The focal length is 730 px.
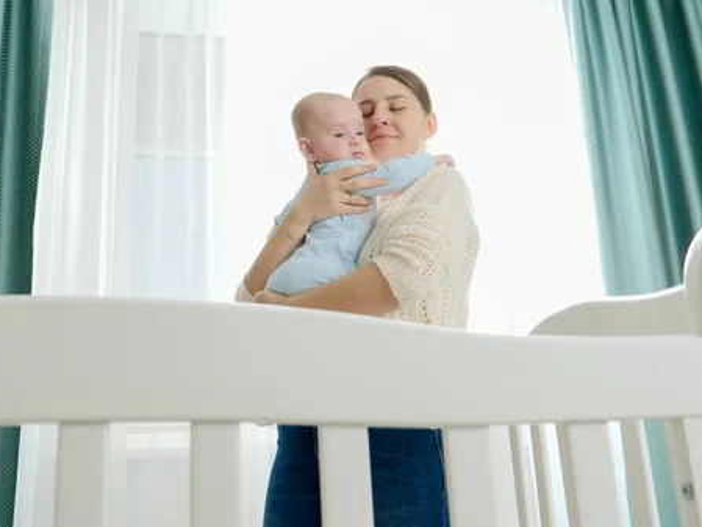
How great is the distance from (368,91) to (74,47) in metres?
1.11

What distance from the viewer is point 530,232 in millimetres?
2011

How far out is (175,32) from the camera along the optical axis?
1921 millimetres

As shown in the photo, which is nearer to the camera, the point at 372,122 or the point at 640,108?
the point at 372,122

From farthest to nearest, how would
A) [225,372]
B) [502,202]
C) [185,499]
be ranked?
1. [502,202]
2. [185,499]
3. [225,372]

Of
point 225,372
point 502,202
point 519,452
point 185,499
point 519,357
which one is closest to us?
point 225,372

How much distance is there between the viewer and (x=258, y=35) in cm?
199

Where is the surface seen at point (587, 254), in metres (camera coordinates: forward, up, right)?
(2.06, 0.03, 0.66)

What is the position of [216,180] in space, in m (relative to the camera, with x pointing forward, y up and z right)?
(1.82, 0.21, -0.34)

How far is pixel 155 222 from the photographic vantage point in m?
1.78

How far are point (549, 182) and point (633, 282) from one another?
1.17 feet

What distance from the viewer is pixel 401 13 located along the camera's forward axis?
212 cm

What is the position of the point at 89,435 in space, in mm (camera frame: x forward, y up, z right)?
(417, -100, -152)

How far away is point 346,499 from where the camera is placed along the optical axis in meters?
0.46

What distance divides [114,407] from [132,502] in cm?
130

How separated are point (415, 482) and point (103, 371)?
475 millimetres

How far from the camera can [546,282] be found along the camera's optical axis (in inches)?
77.9

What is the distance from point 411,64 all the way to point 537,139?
1.38ft

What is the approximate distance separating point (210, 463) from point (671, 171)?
2024 millimetres

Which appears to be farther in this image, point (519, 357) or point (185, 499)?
point (185, 499)

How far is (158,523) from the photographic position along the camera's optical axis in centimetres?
159

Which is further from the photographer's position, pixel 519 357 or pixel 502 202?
pixel 502 202

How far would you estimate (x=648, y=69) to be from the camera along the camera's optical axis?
2.21 metres
